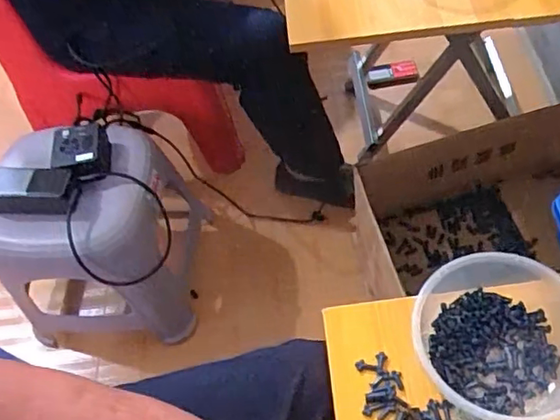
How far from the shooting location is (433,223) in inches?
47.12

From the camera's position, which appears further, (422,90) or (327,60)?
(327,60)

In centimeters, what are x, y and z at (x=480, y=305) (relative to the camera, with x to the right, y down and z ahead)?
(18.2, 8.7, 51.3)

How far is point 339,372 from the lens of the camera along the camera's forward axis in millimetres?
516

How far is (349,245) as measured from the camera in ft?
3.741

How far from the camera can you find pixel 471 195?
3.877 ft

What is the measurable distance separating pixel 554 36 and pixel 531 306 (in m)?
1.196

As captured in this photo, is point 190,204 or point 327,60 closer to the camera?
point 190,204

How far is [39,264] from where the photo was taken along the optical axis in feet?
3.039

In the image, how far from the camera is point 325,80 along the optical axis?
56.77 inches

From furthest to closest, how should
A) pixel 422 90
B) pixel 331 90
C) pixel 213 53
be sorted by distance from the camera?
1. pixel 331 90
2. pixel 422 90
3. pixel 213 53

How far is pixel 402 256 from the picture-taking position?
3.753 feet

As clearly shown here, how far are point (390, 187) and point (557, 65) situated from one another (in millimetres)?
717

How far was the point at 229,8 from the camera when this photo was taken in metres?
0.920

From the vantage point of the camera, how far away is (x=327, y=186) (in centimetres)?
118.1

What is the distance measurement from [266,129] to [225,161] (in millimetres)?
141

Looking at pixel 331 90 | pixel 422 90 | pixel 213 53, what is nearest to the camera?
pixel 213 53

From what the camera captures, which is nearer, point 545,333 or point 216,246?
point 545,333

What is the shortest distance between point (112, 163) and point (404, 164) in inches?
21.84

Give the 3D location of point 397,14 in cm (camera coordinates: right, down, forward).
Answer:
(17.5, -29.2, 84.9)

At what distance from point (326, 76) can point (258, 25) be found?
529 mm

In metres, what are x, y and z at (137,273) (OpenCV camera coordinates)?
(-0.229, 0.103, 0.954)

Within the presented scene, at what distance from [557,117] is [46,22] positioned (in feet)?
3.062
